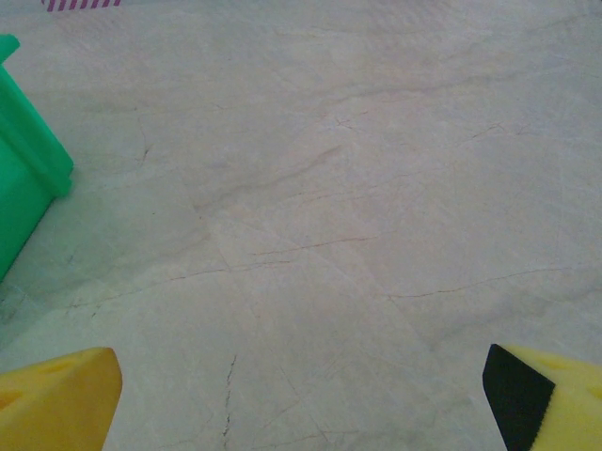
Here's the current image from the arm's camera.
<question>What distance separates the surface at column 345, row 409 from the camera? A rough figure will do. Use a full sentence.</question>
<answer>The surface at column 345, row 409 is at a depth of 0.14 meters.</answer>
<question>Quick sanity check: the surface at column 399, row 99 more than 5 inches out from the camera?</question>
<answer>yes</answer>
